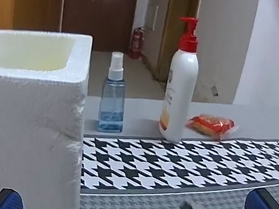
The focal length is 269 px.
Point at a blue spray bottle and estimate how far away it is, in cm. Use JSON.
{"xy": [112, 101], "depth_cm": 42.3}
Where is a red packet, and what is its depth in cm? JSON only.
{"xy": [212, 124], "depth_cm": 47.2}
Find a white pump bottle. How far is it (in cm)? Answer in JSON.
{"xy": [179, 96], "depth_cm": 40.6}
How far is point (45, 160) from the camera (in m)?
0.208
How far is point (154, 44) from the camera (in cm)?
320.2
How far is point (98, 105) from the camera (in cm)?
52.7
